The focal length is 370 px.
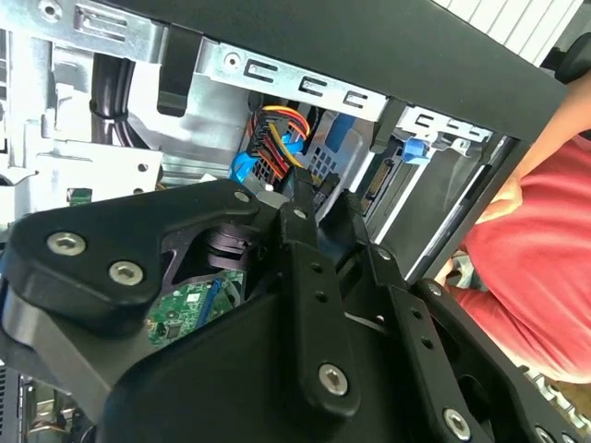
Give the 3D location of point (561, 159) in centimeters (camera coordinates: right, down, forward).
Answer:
(48.6, -11.0, 65.6)

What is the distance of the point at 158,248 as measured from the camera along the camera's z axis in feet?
0.251

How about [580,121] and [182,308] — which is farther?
[580,121]

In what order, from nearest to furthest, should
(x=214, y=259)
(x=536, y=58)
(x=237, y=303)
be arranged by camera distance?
(x=214, y=259), (x=237, y=303), (x=536, y=58)

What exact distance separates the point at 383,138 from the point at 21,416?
1.277ft

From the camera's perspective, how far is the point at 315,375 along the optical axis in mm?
62

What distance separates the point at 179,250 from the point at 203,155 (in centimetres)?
24.6

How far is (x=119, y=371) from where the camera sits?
0.199ft

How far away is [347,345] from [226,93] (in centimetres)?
27.0

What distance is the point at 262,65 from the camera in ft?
0.394

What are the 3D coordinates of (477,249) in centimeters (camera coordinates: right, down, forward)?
(38.8, 6.3, 76.7)

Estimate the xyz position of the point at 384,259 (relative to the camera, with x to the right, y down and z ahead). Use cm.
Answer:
(3.0, 1.3, 12.2)

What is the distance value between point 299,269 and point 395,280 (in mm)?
41

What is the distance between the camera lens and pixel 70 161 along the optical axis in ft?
0.382

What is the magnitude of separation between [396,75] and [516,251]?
683 millimetres

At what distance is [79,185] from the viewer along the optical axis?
12.2 cm

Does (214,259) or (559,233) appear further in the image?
(559,233)

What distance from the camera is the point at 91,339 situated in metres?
0.063

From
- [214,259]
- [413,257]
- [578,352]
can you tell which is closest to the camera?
[214,259]

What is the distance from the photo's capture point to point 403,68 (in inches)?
5.76

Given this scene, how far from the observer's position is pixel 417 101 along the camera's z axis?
160mm

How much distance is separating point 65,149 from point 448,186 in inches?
8.95
